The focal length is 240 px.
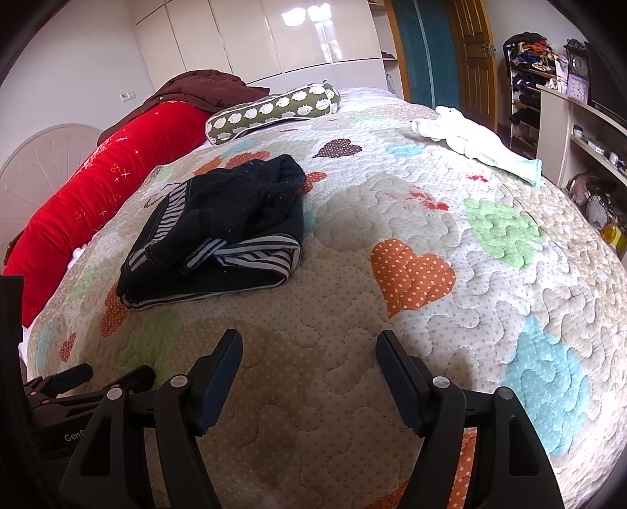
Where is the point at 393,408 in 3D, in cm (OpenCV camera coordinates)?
(4.0, 6.6, 9.7)

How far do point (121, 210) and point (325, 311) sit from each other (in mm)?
658

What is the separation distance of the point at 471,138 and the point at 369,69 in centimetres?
193.8

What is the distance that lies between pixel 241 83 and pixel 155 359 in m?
1.158

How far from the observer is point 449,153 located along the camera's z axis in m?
0.238

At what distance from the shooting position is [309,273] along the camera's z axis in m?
0.168

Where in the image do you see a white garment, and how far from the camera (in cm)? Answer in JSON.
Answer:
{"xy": [474, 145], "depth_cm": 20.7}

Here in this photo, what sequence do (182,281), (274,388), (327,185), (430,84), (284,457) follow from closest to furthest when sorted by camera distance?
(284,457) < (274,388) < (182,281) < (327,185) < (430,84)

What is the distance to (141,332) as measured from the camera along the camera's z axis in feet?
0.551

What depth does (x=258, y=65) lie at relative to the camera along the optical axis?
143.1 cm

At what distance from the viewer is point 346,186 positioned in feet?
0.793

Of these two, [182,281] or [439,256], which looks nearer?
[439,256]

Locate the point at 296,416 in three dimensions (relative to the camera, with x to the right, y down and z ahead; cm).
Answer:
(-0.6, 7.3, 10.4)

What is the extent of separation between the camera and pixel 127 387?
0.359 feet

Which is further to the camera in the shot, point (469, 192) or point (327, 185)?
point (327, 185)

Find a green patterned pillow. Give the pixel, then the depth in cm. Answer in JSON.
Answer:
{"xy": [274, 110], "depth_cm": 55.4}

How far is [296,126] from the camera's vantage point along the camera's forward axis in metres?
0.524

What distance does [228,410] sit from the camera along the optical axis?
0.368ft

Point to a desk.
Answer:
(568, 114)

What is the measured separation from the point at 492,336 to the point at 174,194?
0.974ft
